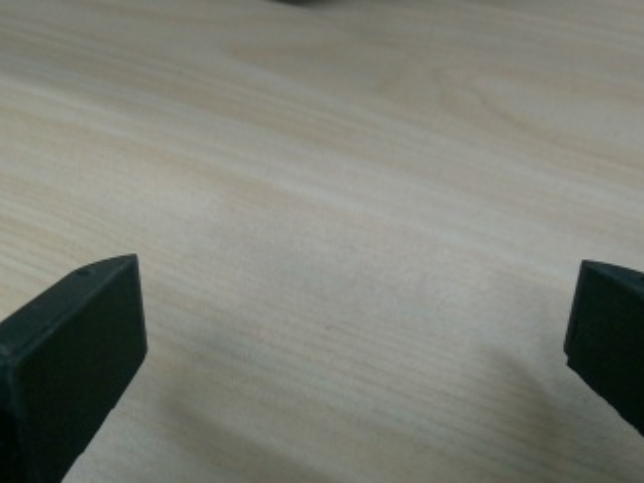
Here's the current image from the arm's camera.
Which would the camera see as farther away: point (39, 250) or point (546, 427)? point (39, 250)
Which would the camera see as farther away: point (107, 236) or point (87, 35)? point (87, 35)
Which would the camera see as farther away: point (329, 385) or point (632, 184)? point (632, 184)
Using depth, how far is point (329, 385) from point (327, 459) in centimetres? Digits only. 2.0
